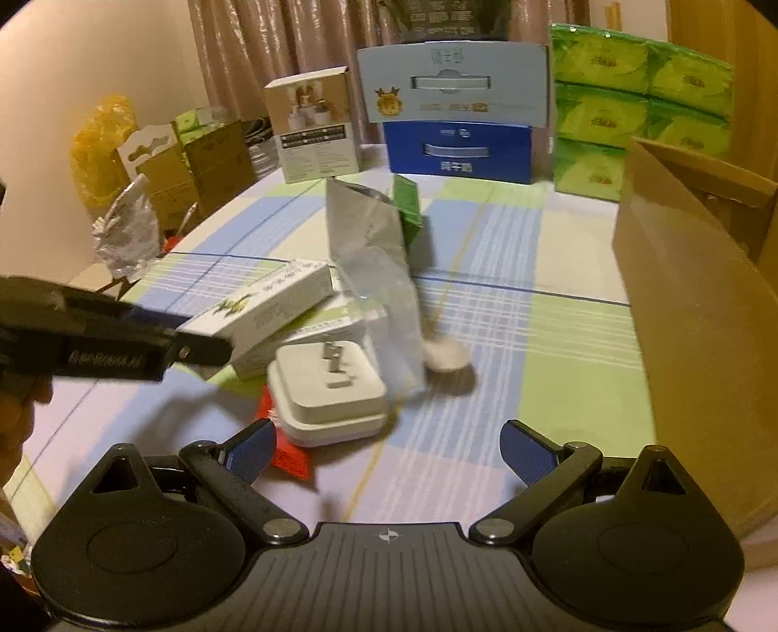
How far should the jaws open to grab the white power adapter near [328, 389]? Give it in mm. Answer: Something like 64 millimetres.
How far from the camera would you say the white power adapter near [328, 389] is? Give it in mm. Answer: Depth: 197 millimetres.
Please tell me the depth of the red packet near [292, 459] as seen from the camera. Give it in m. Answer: I'd say 0.191 metres.
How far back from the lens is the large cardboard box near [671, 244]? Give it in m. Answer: Depth: 0.177 metres.
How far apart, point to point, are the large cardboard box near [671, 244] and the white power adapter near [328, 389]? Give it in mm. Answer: Around 235 millimetres, point to point.
